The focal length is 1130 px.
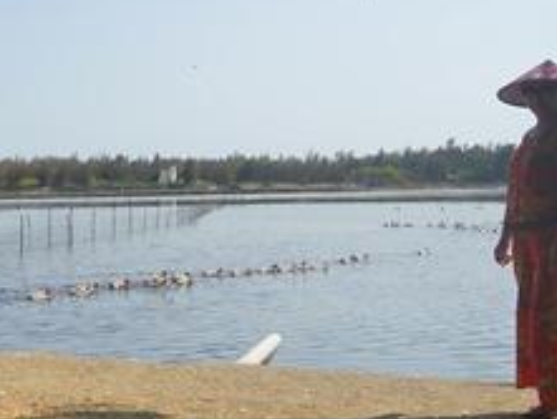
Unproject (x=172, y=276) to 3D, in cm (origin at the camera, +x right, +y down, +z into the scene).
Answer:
(-336, 211, 3593)

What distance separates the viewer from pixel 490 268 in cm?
4226

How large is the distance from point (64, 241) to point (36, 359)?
43.2 metres

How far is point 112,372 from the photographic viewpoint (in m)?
12.4

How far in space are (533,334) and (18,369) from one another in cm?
609

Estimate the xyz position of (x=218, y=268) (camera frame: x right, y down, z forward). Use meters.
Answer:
(-2.23, 2.16, 41.55)

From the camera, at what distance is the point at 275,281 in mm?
37535

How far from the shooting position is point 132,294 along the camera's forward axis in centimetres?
3288

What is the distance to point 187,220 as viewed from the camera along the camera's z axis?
258 ft

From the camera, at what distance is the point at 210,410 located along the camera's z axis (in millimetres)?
8906

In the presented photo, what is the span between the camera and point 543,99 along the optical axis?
8.90 m

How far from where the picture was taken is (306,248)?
53.8 meters

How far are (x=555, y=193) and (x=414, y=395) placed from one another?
308 cm

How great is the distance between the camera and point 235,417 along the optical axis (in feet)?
28.0

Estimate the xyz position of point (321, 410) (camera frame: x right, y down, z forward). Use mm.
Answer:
(346, 1638, 9396)
